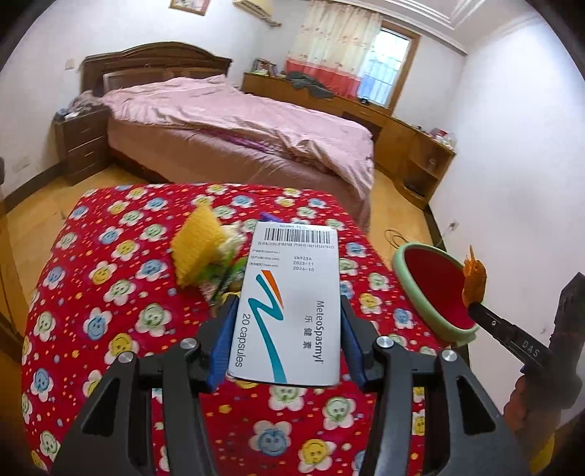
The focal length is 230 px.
Need to know if pixel (x=295, y=273) is further from the camera than pixel (x=320, y=131). (yes/no)
no
Quick check: how far is pixel (x=283, y=96) from pixel (x=392, y=129), in feet?
5
Estimate how far from the lens pixel (x=359, y=96) is. [feet]
9
Which one is closer to the lens, pixel (x=140, y=171) or pixel (x=392, y=129), in this image?
pixel (x=140, y=171)
